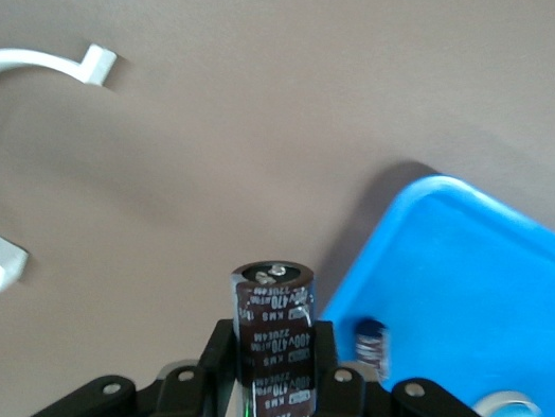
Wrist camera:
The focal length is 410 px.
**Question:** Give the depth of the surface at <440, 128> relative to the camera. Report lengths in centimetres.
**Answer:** It's roughly 31.1 centimetres from the lens.

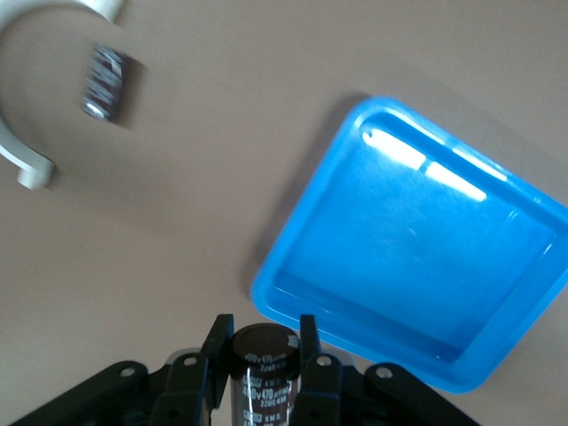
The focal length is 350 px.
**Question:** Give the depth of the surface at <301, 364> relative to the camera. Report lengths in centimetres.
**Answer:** It's roughly 12.7 centimetres from the lens.

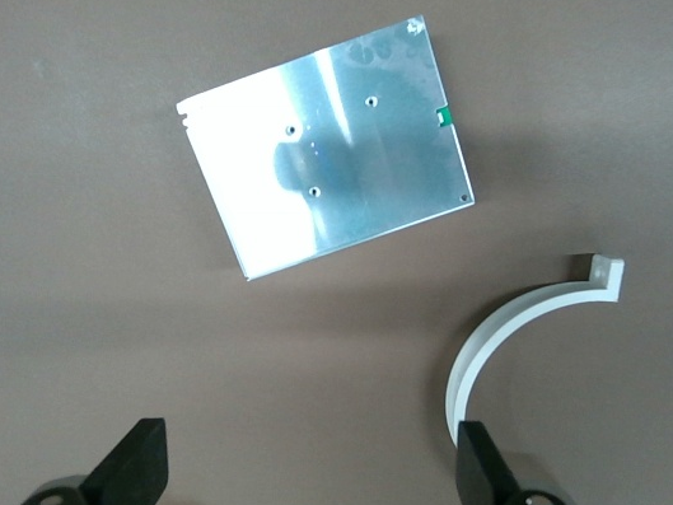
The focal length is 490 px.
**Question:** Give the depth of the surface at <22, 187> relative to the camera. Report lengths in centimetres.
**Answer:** It's roughly 29.4 centimetres from the lens.

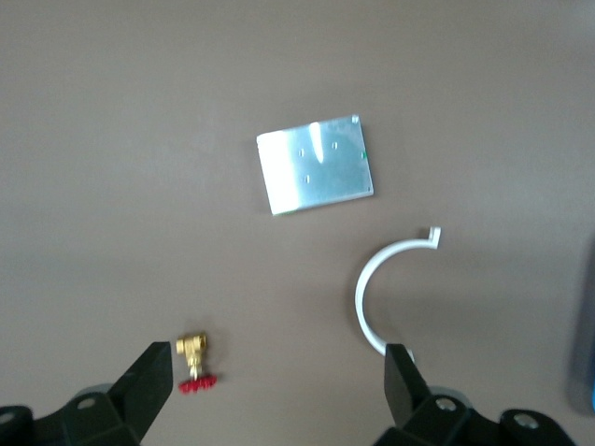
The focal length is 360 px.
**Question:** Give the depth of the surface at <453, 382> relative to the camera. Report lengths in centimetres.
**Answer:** It's roughly 49.6 centimetres from the lens.

